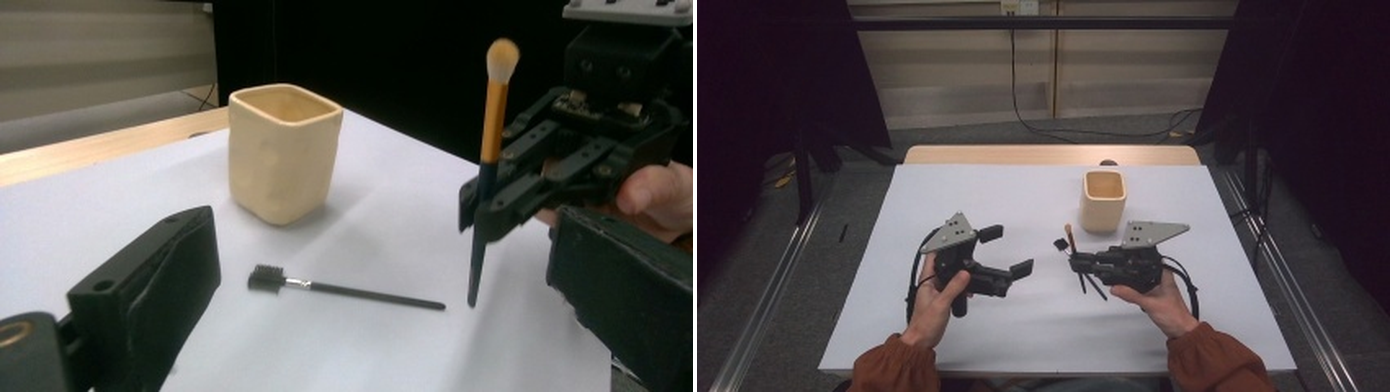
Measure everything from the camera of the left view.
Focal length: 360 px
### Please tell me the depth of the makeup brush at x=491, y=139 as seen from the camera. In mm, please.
approximately 149 millimeters

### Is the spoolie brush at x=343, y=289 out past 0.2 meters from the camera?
yes

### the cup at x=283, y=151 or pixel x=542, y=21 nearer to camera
the cup at x=283, y=151

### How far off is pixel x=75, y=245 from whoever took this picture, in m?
approximately 0.278 meters

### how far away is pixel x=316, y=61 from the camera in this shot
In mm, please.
approximately 1179 millimeters

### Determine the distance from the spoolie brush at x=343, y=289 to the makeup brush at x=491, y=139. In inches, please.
approximately 7.2 inches

